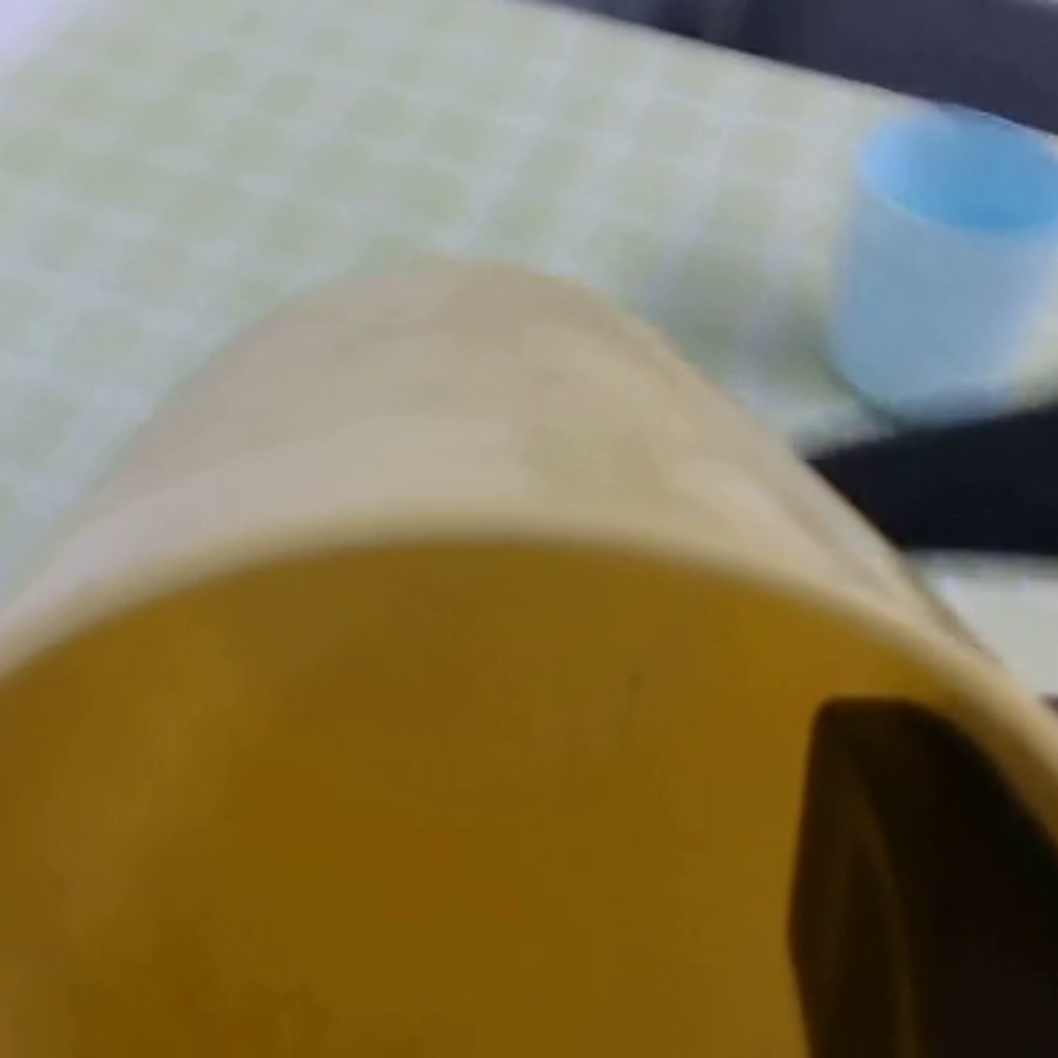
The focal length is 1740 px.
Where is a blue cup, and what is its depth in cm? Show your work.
Location: (970, 211)
Endpoints: (873, 403), (1004, 121)
Size in pixels = √((1004 − 873)² + (403 − 121)²) = 311 px
Physical size ≈ 10.9 cm
Depth = focal length × physical size ÷ size in pixels = 1740 × 10.9 ÷ 311 = 61.0 cm
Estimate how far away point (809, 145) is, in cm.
81.8
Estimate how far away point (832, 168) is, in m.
0.803
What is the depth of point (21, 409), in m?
0.649
